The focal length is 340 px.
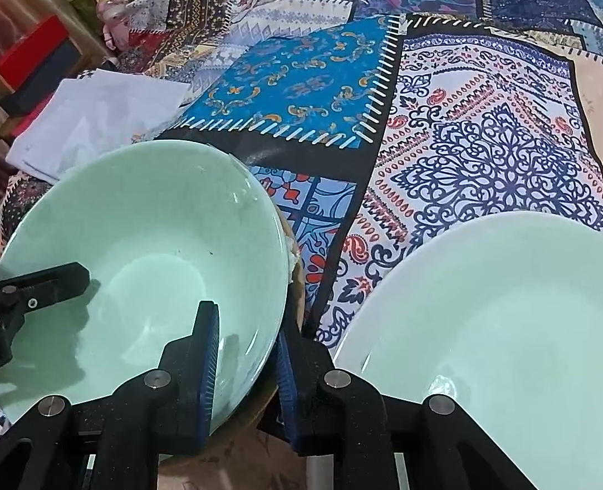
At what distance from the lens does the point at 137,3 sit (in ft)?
2.169

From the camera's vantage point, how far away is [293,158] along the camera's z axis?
0.230m

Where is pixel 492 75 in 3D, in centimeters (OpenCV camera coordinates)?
(15.6, -12.7, 21.6)

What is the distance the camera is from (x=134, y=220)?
16.1cm

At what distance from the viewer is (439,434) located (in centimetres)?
6.4

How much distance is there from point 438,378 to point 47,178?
687 millimetres

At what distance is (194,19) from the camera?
28.39 inches

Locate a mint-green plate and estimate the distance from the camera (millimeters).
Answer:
(520,362), 131 millimeters

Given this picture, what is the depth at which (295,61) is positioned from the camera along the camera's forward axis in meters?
0.284

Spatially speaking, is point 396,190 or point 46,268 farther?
point 396,190

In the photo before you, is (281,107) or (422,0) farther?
(422,0)

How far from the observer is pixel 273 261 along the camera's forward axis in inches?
4.47

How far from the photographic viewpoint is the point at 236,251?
0.141 meters

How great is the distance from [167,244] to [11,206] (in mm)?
565

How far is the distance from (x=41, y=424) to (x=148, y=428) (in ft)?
0.083

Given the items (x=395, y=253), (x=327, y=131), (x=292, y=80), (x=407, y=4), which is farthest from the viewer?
(x=407, y=4)

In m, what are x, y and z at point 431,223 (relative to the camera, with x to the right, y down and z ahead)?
(0.071, -0.011, 0.177)

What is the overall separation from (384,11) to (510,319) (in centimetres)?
46.1
